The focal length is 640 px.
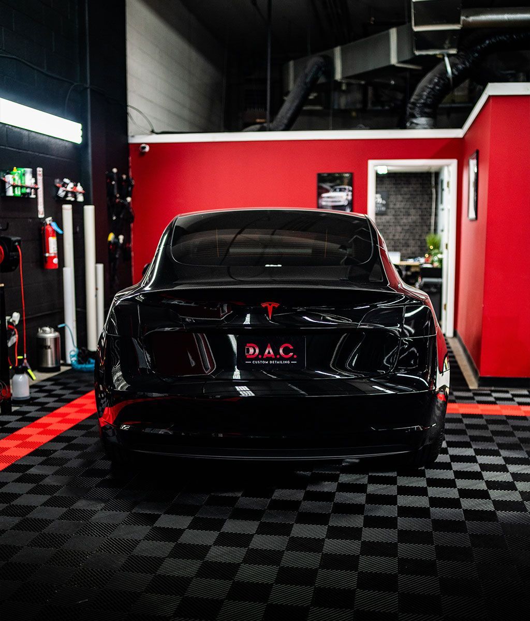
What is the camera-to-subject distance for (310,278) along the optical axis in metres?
2.66

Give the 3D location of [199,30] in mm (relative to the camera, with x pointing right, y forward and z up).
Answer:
(-1110, 10742, 4712)

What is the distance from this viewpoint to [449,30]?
660 centimetres

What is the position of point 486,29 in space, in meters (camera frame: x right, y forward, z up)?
(2.79, 8.04, 3.54)

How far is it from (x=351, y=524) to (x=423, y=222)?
12.4 meters

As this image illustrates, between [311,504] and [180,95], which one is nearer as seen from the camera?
[311,504]

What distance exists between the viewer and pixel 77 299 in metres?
6.66

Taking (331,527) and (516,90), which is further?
(516,90)

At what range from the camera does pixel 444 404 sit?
2.58 metres

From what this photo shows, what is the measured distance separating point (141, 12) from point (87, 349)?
15.0ft

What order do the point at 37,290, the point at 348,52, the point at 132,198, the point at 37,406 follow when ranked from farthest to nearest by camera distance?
1. the point at 348,52
2. the point at 132,198
3. the point at 37,290
4. the point at 37,406

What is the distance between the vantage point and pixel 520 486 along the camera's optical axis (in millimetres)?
2967

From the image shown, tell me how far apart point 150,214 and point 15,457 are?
537 centimetres

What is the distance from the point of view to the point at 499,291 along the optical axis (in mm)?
5156

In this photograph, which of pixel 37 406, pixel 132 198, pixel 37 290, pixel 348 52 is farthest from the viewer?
pixel 348 52

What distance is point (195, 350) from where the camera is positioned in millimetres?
2395

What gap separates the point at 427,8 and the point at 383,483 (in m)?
5.18

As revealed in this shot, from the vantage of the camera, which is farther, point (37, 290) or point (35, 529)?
point (37, 290)

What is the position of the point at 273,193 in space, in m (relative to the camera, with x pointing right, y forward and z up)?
(0.10, 8.20, 1.50)

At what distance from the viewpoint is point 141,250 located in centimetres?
842

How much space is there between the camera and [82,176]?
6.69m

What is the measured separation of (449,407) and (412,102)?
5.49 m

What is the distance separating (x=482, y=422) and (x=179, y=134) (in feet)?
18.4
